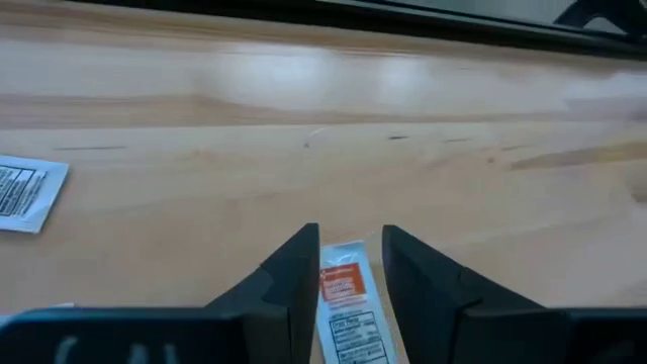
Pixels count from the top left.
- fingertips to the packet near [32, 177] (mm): 137
